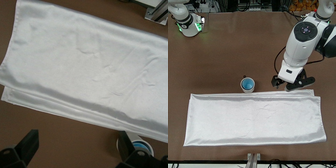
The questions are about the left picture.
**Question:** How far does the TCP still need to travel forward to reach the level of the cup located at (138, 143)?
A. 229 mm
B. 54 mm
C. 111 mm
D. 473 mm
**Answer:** A

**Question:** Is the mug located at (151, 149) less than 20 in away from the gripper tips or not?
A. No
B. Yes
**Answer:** B

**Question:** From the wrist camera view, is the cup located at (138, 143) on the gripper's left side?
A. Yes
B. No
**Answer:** B

